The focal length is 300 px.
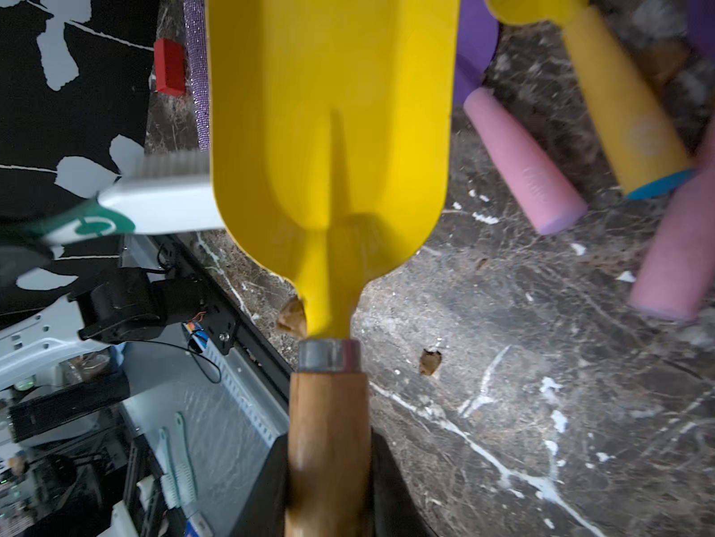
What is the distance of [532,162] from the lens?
0.629 feet

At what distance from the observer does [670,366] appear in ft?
0.635

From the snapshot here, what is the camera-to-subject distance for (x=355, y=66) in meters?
0.093

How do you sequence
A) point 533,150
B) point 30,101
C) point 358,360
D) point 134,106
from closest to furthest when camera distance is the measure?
point 358,360
point 533,150
point 30,101
point 134,106

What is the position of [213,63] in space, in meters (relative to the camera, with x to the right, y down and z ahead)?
(-0.039, -0.051, 0.077)

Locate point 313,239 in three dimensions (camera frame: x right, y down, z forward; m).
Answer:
(-0.014, -0.008, 0.093)

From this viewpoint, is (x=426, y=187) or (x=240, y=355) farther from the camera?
(x=240, y=355)

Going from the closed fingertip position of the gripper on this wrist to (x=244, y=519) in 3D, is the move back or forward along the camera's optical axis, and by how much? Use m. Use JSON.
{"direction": "back", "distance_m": 0.034}

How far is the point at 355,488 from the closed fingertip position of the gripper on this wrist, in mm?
25

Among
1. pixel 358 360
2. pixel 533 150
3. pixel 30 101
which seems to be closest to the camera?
pixel 358 360

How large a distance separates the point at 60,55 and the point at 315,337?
0.628 metres

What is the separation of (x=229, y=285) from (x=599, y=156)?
15.75 inches

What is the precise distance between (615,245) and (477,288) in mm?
81

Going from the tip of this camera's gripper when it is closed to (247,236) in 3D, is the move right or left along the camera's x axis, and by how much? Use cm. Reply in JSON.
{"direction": "left", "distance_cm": 2.2}

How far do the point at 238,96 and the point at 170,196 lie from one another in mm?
75

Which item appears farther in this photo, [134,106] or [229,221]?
[134,106]

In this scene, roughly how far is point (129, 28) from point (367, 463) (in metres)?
0.669

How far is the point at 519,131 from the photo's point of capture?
200 mm

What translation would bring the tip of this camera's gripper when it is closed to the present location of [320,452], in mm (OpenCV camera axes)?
(1, -12, -23)

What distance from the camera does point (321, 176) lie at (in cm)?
9.4

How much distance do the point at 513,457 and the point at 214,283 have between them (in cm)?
40.3

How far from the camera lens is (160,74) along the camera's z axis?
39.3 centimetres

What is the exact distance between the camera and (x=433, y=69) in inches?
3.59

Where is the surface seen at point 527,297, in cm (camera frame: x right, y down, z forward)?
(11.8, 1.9, 22.6)

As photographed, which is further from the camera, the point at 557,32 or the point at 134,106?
the point at 134,106

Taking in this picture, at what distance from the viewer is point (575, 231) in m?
0.209

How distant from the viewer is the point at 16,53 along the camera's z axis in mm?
376
